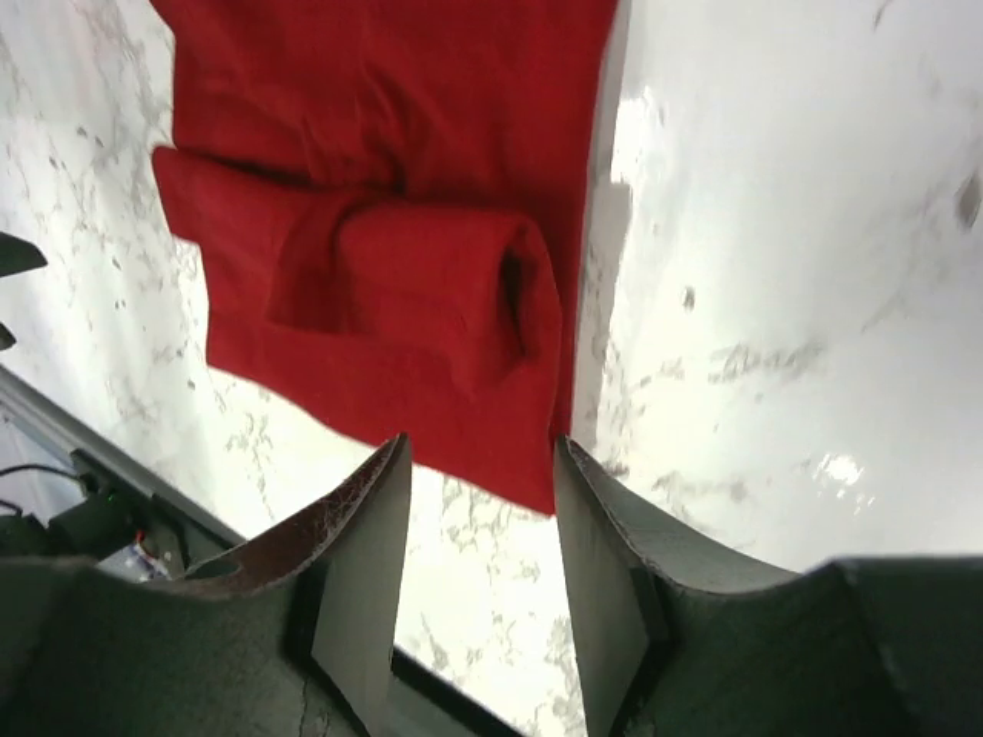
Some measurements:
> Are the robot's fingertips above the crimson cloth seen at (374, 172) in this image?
no
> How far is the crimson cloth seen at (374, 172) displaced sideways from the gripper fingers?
left: 4.4 cm
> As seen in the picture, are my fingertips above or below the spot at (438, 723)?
above
